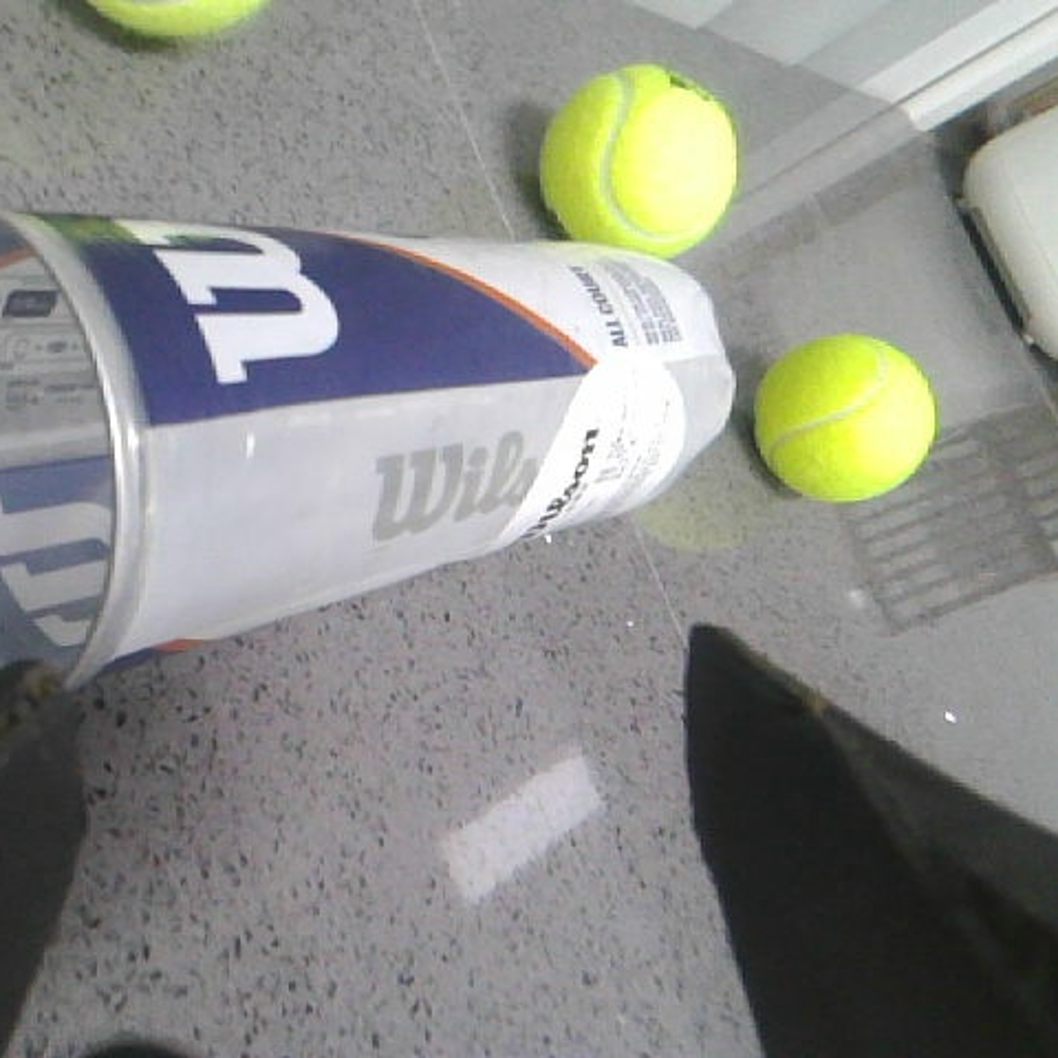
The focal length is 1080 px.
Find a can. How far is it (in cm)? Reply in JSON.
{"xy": [146, 435], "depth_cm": 13.9}
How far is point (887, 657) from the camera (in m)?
0.46
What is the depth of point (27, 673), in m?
0.11
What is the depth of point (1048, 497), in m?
0.74
